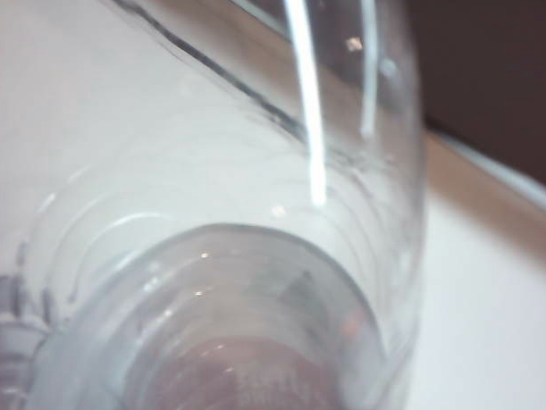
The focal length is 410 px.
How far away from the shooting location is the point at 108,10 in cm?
41.0

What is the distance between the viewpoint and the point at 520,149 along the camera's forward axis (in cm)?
42.3

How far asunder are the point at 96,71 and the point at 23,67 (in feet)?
0.174

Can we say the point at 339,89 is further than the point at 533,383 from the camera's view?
Yes

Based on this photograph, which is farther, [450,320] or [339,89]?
[339,89]

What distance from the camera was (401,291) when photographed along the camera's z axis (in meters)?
0.321

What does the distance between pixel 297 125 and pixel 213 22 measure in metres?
0.169

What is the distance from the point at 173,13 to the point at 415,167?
12.14 inches

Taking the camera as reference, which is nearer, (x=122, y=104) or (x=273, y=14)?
(x=122, y=104)

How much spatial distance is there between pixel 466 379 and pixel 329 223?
0.150 m

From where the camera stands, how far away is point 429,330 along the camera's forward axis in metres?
0.302

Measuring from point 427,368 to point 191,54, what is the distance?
1.159 ft

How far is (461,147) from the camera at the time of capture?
19.22 inches

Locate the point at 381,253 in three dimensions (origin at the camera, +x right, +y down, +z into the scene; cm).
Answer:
(9.1, 4.0, 33.9)

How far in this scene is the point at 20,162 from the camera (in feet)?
0.911

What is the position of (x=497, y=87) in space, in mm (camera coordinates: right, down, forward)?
(223, -116, 401)

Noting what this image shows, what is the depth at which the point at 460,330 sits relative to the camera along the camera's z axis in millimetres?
311

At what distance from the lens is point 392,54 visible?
447 mm

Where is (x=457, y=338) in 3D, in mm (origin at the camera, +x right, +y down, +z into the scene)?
(140, 101, 306)

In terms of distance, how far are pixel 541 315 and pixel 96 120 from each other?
1.332ft

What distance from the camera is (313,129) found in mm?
408
